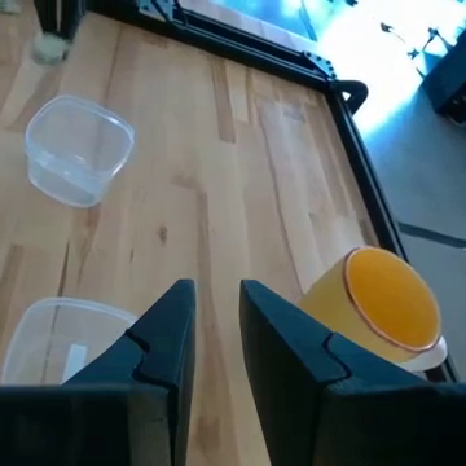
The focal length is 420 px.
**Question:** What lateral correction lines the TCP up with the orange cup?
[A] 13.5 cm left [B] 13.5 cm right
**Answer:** [B]

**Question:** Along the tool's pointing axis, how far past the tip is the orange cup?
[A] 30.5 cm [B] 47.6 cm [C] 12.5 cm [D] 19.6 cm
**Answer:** [D]

